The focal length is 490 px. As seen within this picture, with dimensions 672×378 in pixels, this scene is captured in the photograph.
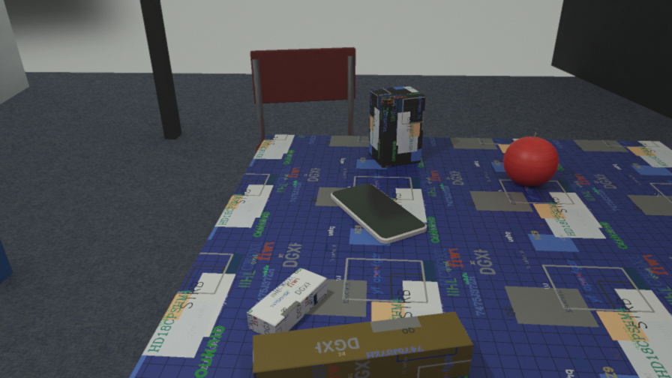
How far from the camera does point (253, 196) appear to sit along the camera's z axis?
0.731m

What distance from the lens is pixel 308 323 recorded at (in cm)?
48.7

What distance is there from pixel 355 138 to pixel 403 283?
0.447 meters

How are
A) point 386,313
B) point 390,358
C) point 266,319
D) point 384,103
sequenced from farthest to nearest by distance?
point 384,103 → point 386,313 → point 266,319 → point 390,358

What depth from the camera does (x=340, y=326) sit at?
16.91 inches

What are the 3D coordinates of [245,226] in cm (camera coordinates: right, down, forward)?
(-12.1, 5.1, 65.3)

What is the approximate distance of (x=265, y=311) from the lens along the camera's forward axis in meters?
0.471

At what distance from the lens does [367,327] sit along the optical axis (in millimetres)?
428

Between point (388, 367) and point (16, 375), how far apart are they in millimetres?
1643

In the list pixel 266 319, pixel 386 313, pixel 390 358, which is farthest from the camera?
pixel 386 313

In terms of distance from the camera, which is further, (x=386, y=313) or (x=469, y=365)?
(x=386, y=313)

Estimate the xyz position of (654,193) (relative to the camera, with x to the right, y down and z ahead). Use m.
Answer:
(0.472, 0.007, 0.725)

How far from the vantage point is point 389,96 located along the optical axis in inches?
30.65

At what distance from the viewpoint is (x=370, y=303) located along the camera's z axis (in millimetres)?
513

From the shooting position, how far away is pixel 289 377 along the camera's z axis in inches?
15.51

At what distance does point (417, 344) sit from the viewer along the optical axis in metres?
0.410

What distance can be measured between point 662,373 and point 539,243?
20.8 cm

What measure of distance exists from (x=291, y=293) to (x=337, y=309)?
0.052 metres

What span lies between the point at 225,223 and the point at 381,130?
0.297m

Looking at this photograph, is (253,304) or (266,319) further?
(253,304)

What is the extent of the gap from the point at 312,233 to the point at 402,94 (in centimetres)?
29.5

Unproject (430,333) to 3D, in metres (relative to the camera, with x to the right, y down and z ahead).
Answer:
(0.081, 0.124, 0.421)

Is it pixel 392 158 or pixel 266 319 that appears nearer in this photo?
pixel 266 319
